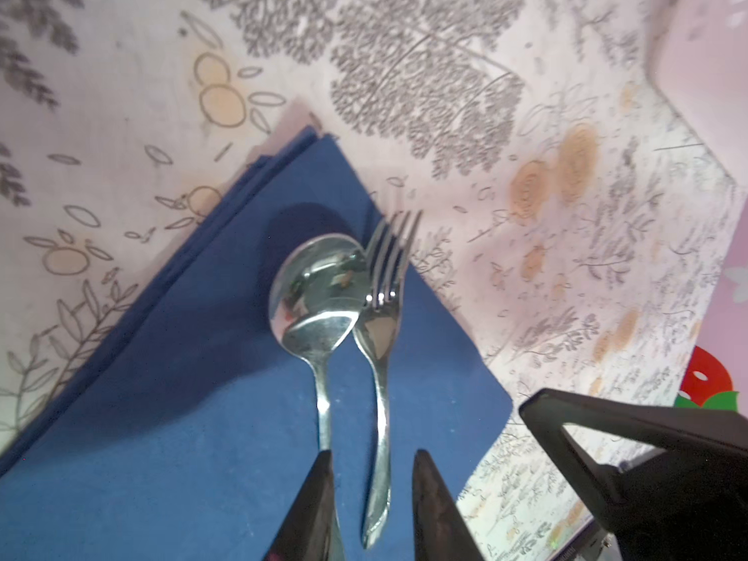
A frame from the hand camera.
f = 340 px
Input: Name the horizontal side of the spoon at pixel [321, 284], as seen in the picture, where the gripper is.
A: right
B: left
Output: A
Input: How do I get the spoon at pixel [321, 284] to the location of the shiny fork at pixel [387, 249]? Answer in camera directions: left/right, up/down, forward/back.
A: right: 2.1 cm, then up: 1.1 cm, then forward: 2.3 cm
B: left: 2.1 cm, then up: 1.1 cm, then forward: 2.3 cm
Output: A
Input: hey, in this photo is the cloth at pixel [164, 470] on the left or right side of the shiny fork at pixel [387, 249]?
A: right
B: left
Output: B
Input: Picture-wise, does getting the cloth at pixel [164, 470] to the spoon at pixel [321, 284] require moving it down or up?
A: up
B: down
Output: A
